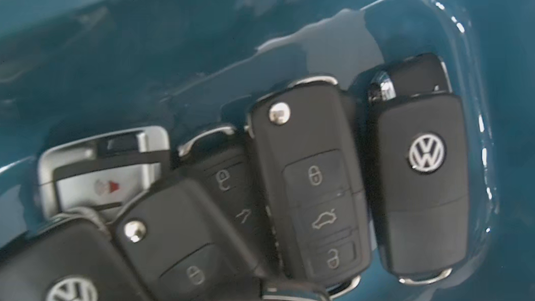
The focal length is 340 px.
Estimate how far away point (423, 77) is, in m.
0.12
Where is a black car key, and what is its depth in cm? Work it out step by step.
Position in the image: (420, 191)
Endpoints: (370, 171), (467, 166)
Span in the image = √((467 − 370)² + (171 − 166)²) = 97 px
True span ≈ 3.2 cm
Depth = focal length × true span / span in the image = 340 × 3.2 / 97 = 11.2 cm
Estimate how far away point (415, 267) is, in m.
0.12
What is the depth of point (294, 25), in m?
0.12
